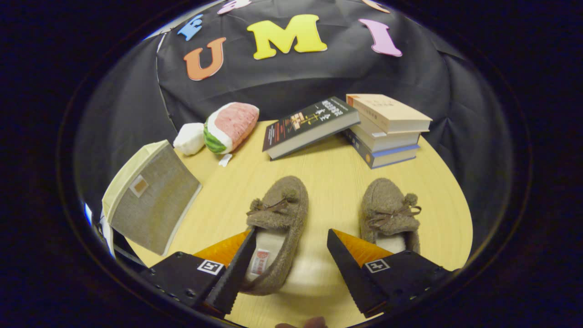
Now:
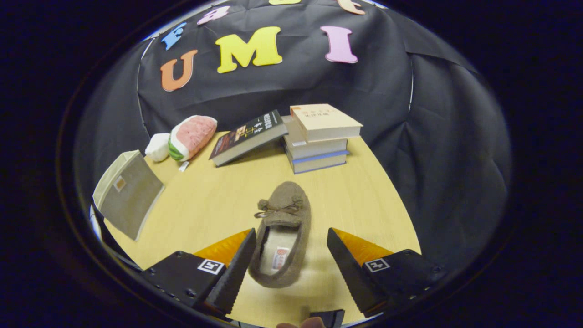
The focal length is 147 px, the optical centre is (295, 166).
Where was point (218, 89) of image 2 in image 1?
[257, 76]
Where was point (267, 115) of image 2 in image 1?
[326, 102]
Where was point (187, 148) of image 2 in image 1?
[231, 138]
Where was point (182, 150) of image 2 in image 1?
[224, 140]
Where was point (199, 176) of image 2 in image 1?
[249, 172]
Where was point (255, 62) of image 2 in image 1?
[297, 48]
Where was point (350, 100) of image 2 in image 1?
[398, 93]
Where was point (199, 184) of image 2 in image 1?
[250, 182]
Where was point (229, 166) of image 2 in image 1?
[287, 160]
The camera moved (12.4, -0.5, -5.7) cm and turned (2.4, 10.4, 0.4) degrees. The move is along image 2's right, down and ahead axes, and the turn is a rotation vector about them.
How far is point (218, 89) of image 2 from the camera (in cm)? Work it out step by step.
Match in image 1: (257, 76)
Lens distortion: too large to triangulate
Depth ≈ 60.1 cm
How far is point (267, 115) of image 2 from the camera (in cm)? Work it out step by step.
Match in image 1: (326, 102)
Lens distortion: too large to triangulate
Depth ≈ 50.5 cm
